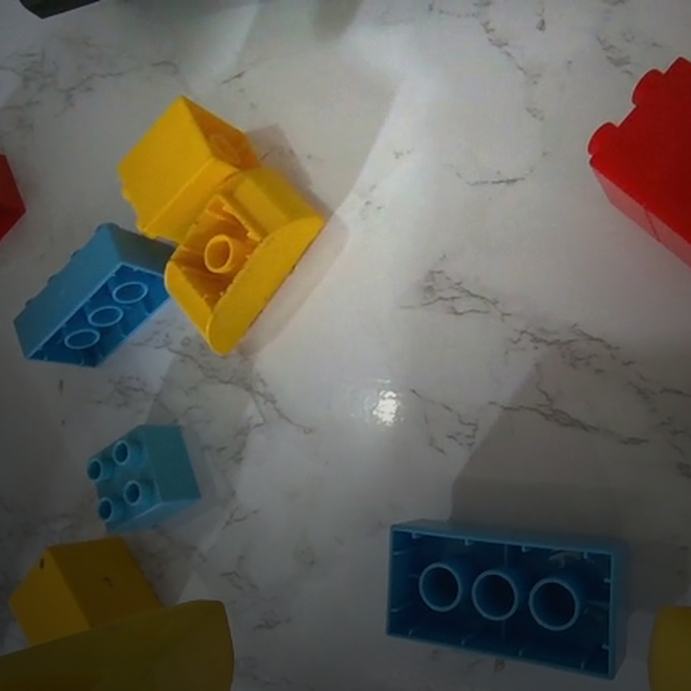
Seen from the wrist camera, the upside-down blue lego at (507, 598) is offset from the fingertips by 0.018 m to the right.
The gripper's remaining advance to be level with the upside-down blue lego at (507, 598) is 0.064 m.
